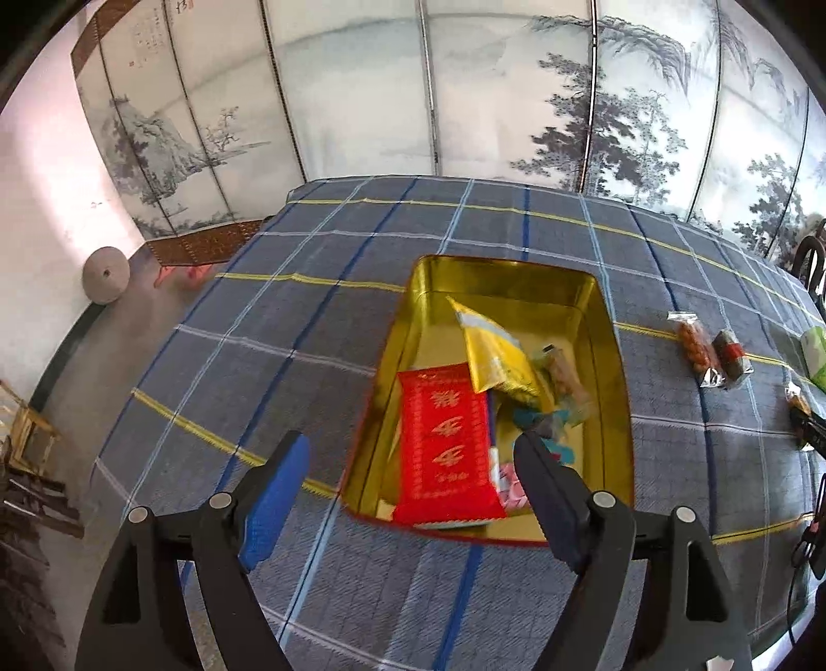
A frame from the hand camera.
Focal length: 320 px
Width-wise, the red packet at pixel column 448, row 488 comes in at 2 in.
